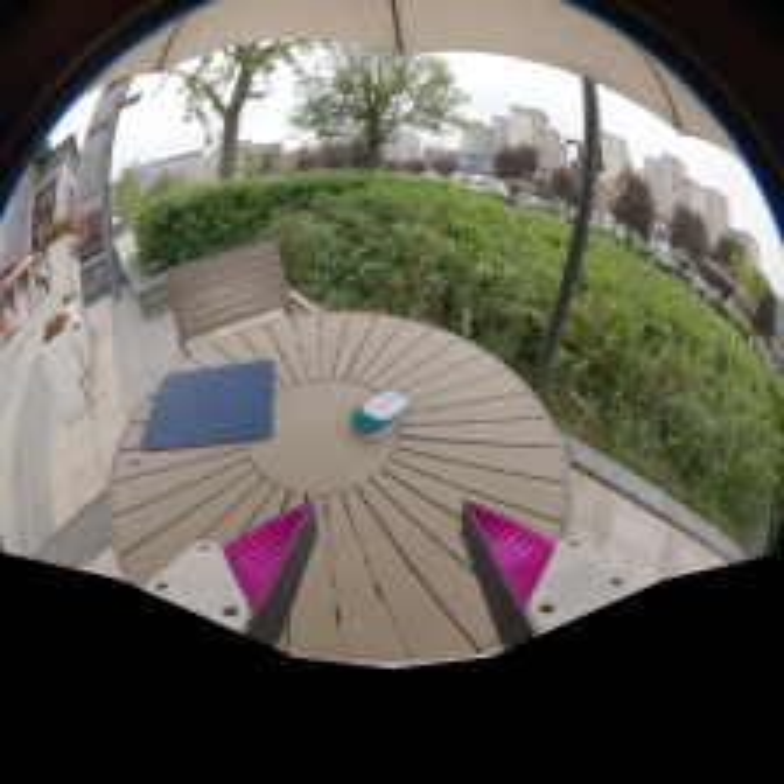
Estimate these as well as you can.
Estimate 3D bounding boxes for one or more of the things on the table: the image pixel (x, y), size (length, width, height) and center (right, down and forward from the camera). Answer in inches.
- teal and white mouse: [383, 411]; [3.5, 2.2, 1.2]; [-0.7, 1.4, 18.5] in

